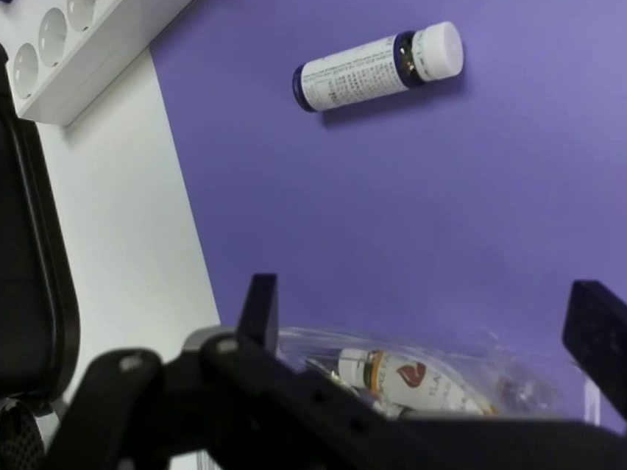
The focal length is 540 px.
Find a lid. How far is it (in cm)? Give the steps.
Location: (437, 42)
Edge pixels: (432, 26), (443, 77)
Size in pixels = √((443 − 432)² + (77 − 26)²) = 52 px
Physical size ≈ 2.2 cm
Depth = focal length × physical size ÷ size in pixels = 540 × 2.2 ÷ 52 = 22.8 cm
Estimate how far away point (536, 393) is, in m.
0.217
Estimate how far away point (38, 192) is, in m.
0.448
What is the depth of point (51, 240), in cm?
43.9
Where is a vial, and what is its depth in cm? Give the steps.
Location: (411, 58)
Edge pixels: (293, 91), (461, 46)
Size in pixels = √((461 − 293)² + (91 − 46)²) = 174 px
Physical size ≈ 8.1 cm
Depth = focal length × physical size ÷ size in pixels = 540 × 8.1 ÷ 174 = 25.1 cm
